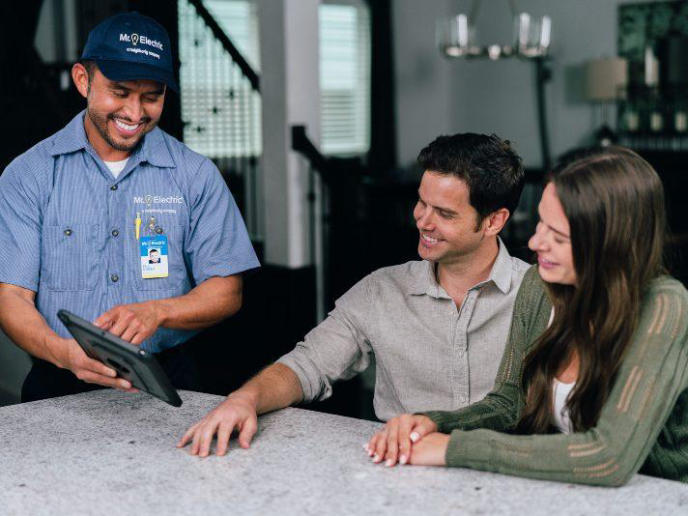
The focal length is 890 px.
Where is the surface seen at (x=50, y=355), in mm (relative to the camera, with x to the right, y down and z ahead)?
(-688, 228, 2101)

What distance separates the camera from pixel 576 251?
1.57m

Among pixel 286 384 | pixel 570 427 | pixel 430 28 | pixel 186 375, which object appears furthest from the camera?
pixel 430 28

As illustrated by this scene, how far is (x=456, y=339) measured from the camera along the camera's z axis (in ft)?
7.26

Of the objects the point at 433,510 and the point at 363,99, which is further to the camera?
the point at 363,99

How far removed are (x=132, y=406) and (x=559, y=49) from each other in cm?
706

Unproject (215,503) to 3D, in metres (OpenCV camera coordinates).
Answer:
(-0.21, 0.40, 1.47)

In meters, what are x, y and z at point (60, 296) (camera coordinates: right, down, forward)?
(-0.74, 0.10, 2.33)

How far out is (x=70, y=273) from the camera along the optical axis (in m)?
2.33

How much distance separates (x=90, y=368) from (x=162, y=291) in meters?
0.51

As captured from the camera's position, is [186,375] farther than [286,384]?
Yes

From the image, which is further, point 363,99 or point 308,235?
point 363,99

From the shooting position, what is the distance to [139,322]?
205 centimetres

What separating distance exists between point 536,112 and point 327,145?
219cm

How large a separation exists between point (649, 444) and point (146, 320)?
1173mm

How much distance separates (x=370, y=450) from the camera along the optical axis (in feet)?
5.46

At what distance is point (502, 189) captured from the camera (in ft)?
7.37

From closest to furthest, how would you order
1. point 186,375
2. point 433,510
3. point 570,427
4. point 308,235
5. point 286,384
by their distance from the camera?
1. point 433,510
2. point 570,427
3. point 286,384
4. point 186,375
5. point 308,235

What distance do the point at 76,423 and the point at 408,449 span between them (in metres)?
0.73

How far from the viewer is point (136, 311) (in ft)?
6.86

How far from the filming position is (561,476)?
1519 mm

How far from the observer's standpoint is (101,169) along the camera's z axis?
2364 mm

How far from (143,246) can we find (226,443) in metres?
0.81
